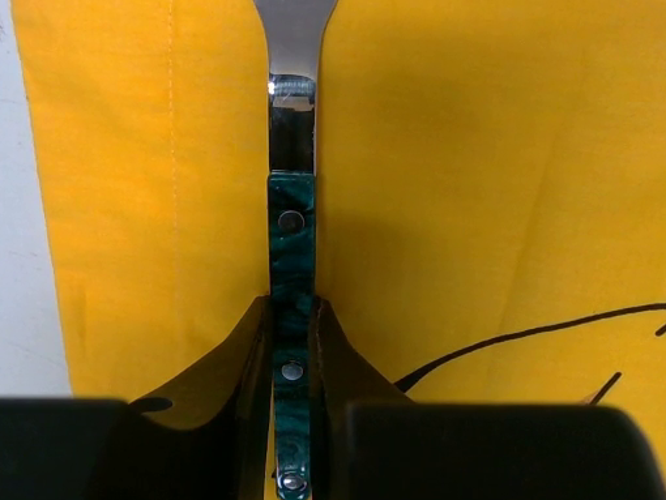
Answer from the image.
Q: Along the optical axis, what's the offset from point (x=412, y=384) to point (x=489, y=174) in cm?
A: -2.6 centimeters
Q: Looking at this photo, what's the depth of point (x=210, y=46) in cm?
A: 12.4 centimeters
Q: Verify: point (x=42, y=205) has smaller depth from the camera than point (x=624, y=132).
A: nope
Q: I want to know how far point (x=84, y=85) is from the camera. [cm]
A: 13.4 centimeters
